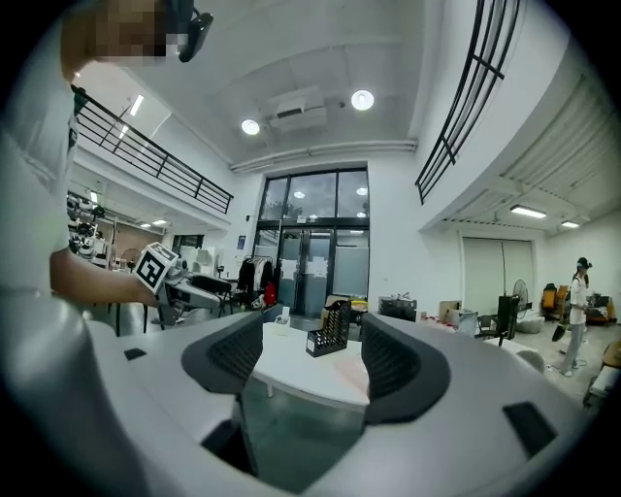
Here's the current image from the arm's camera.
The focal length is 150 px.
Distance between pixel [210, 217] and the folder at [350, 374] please 5.13 m.
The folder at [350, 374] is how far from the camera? 0.49 m.
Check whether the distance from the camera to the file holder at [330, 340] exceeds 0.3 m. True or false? True.
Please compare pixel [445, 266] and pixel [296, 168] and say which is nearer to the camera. Pixel [445, 266].
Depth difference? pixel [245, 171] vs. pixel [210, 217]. 0.85 m.
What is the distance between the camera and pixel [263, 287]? 3.66 m.
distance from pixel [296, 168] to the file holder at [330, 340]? 4.92 m.
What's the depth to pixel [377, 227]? 3.45 m.
